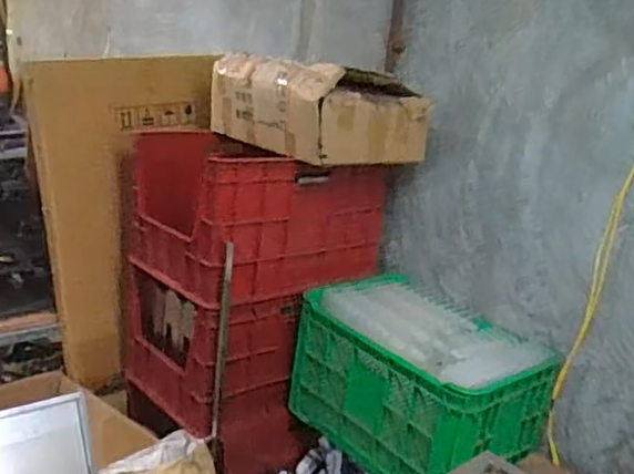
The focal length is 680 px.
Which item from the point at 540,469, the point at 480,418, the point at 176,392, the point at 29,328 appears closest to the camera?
the point at 480,418

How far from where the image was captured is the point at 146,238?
164.4 centimetres

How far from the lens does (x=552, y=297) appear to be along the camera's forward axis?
1468mm

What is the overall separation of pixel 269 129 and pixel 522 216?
0.602m

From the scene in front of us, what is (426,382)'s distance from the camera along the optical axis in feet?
4.361

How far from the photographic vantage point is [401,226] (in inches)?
70.43

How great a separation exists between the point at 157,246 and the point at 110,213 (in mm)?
218

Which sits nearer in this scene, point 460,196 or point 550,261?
point 550,261

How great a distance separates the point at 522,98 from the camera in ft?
4.839

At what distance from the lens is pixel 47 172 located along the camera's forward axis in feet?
5.449

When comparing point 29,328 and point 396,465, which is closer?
point 396,465

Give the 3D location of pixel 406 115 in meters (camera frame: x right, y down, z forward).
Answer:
(0.200, -0.272, 1.517)

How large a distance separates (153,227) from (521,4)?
0.976 meters

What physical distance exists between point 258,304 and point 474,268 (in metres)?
0.517

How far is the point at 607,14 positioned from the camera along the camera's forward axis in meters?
1.305

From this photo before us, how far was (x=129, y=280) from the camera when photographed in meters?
1.773

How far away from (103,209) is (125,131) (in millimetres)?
212

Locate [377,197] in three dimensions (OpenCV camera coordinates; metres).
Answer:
(0.156, -0.101, 1.745)

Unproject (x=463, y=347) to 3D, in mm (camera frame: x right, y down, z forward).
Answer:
(307, 231, 1415)

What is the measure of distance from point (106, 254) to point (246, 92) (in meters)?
0.569

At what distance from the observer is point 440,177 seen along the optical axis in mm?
1680

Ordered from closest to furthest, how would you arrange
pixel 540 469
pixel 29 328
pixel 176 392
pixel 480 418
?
pixel 480 418
pixel 540 469
pixel 176 392
pixel 29 328

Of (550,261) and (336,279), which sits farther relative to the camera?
(336,279)
